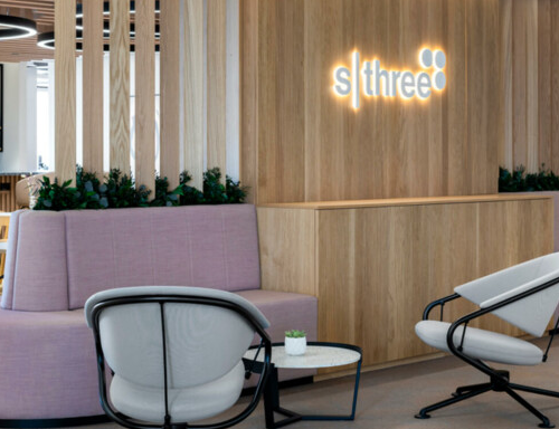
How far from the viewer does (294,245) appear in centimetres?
655

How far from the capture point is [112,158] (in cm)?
651

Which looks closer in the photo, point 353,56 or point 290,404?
point 290,404

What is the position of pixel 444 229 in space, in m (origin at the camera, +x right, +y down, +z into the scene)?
(1.23, 0.11, 7.19)

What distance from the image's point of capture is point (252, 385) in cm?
601

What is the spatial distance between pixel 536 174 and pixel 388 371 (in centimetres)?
362

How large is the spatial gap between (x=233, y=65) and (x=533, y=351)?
2990 mm

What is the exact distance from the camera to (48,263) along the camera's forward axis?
5804 millimetres

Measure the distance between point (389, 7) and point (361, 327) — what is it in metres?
2.65

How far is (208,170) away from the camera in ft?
22.7

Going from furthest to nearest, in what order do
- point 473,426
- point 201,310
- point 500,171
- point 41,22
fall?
point 41,22 → point 500,171 → point 473,426 → point 201,310

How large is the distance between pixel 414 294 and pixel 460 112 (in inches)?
81.3

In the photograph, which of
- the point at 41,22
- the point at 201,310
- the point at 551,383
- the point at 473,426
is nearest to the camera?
the point at 201,310

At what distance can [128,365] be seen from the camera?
4.19 m

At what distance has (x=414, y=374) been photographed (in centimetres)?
670

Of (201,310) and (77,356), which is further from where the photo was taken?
(77,356)

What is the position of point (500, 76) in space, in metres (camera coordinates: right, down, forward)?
(1.99, -1.24, 8.64)

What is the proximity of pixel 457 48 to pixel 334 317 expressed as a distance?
2.96 meters

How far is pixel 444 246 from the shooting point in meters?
7.20

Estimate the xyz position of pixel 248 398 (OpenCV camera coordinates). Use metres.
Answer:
(-0.19, 1.13, 6.02)

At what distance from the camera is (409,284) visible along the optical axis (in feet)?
22.9

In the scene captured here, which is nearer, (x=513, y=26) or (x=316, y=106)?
(x=316, y=106)

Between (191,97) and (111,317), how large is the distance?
300 centimetres
